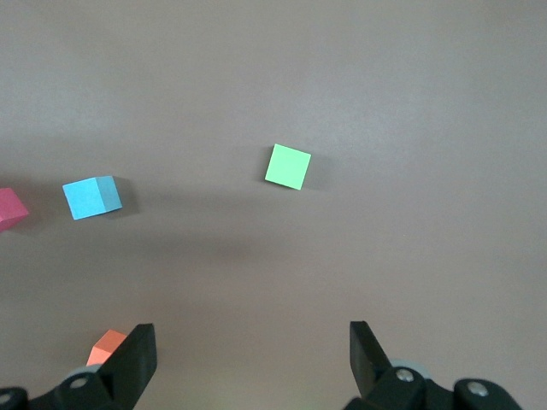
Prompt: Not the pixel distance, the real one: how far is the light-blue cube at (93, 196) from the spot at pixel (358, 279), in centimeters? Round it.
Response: 49 cm

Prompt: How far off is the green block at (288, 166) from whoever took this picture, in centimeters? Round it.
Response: 53 cm

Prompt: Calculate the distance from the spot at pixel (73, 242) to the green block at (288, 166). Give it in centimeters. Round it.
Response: 44 cm

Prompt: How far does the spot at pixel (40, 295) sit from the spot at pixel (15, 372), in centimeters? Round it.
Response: 18 cm

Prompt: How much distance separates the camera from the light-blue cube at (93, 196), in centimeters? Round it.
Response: 55 cm

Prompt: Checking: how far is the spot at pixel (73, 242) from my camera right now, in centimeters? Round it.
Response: 63 cm

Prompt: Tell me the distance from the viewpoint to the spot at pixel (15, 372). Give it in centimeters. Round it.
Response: 68 cm

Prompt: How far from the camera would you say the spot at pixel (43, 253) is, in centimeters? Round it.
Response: 63 cm

